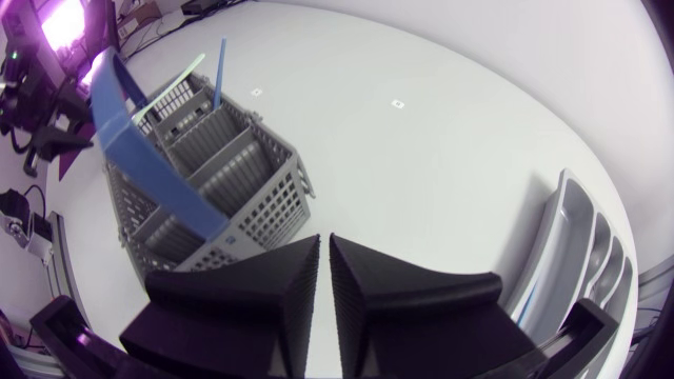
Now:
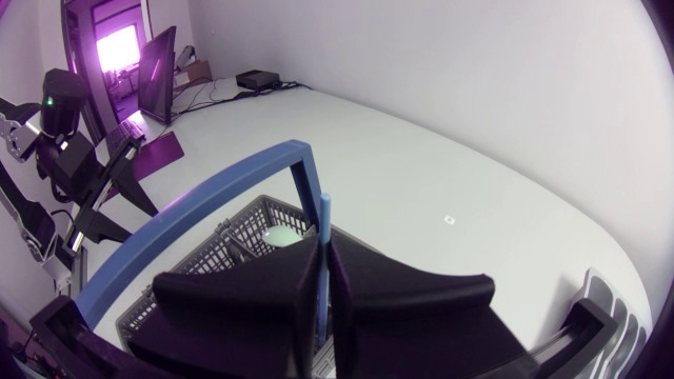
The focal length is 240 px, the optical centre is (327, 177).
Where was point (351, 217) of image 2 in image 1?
[293, 112]
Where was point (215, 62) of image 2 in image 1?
[162, 1]
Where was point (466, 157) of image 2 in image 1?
[421, 49]
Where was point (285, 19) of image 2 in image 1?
out of view
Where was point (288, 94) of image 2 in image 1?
[233, 10]
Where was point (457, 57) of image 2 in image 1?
out of view
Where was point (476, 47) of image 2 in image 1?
out of view
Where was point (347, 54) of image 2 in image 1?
out of view
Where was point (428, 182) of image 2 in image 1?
[377, 72]
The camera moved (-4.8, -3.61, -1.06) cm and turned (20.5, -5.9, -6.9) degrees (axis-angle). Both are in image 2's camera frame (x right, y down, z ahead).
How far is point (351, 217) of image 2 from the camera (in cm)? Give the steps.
Same point in image 1: (293, 112)
Lens distortion: small
With the camera's turn undone = (293, 112) rotated by (-20.5, 5.9, 6.9) degrees = (321, 198)
Parallax in x = 321 - 351 = -30 px
Pixels from centre = 321 - 327 = -6 px
Depth = (focal length * move right - pixels from centre * move ahead) / parallax = (240 * (-4.8) - (-6) * (-1.06)) / (-30) = (-1152 - 6.36) / (-30) = -1158.36 / (-30) = 38.6 cm
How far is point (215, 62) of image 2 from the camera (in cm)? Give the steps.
Same point in image 1: (162, 1)
Lens distortion: too large to triangulate
Depth ≈ 169.4 cm
